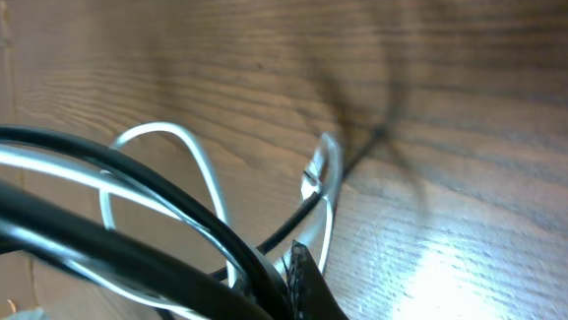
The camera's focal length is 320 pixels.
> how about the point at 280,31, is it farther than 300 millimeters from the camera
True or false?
False
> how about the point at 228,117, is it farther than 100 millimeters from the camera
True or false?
True
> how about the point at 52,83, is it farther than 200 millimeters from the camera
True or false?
True
